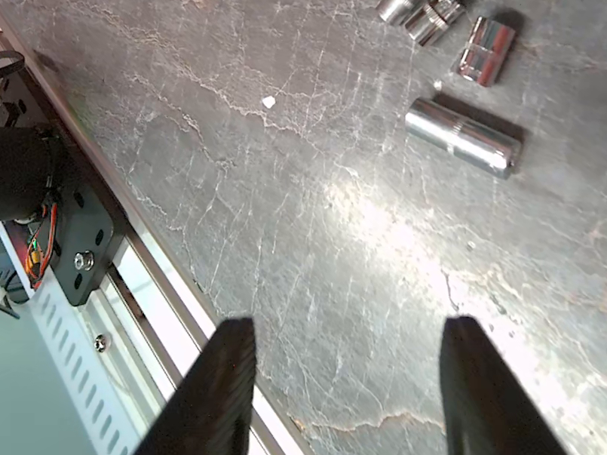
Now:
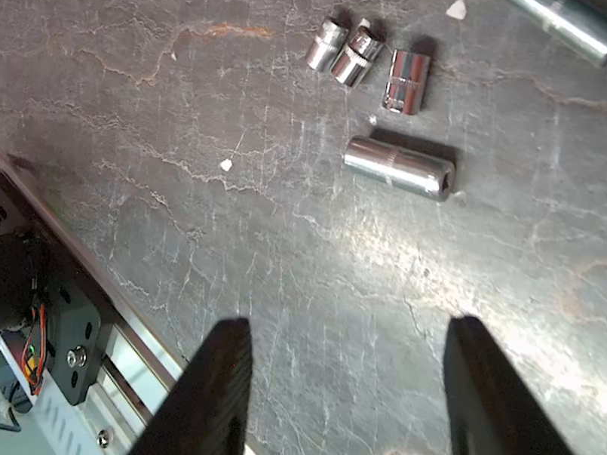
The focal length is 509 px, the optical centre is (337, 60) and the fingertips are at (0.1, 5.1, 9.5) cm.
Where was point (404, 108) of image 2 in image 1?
[479, 78]
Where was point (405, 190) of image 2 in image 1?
[466, 161]
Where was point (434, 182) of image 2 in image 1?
[502, 160]
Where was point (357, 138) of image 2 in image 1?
[420, 100]
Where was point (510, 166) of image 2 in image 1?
[582, 158]
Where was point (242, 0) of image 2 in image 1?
out of view
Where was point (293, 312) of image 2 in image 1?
[319, 259]
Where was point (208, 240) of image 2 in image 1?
[238, 172]
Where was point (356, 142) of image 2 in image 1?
[420, 103]
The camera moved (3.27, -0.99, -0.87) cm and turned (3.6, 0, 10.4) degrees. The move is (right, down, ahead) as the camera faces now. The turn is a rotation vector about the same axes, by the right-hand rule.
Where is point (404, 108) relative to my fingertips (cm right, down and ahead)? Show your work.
In image 1: (479, 78)
Lens distortion: small
With the camera's turn undone = (479, 78) rotated by (-3.6, 0, -10.4) degrees = (483, 84)
Disparity in x = 483 − 404 = 79 px
Pixels from centre = 483 − 337 = 146 px
Depth = (focal length × move right − pixels from centre × move ahead) ÷ disparity = (509 × 3.27 − 146 × (-0.87)) ÷ 79 = (1664.43 − (-127.02)) ÷ 79 = 1791.45 ÷ 79 = 22.7 cm
Right of the camera = (x − centre x) × depth ÷ focal length = (404 − 337) × 22.7 ÷ 509 = 3.0 cm
Down from the camera = (y − centre y) × depth ÷ focal length = (108 − 60) × 22.7 ÷ 509 = 2.1 cm
From the fingertips = (right, down, depth) − fingertips = (3.0, 2.1, 22.7) − (0.1, 5.1, 9.5) = (2.9, -3.0, 13.2) cm
If I closed now, would that point be between the fingertips? no
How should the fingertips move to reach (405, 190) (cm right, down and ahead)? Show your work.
In image 1: (466, 161)
Lens distortion: small
With the camera's turn undone = (466, 161) rotated by (-3.6, 0, -10.4) degrees = (487, 169)
Disparity in x = 487 − 405 = 82 px
Pixels from centre = 487 − 337 = 150 px
Depth = (focal length × move right − pixels from centre × move ahead) ÷ disparity = (509 × 3.27 − 150 × (-0.87)) ÷ 82 = (1664.43 − (-130.5)) ÷ 82 = 1794.93 ÷ 82 = 21.9 cm
Right of the camera ≈ 2.9 cm
Down from the camera ≈ 5.2 cm
From the fingertips = (right, down, depth) − fingertips = (2.9, 5.2, 21.9) − (0.1, 5.1, 9.5) = (2.8, 0.1, 12.4) cm
If I closed now, would that point be between the fingertips? no
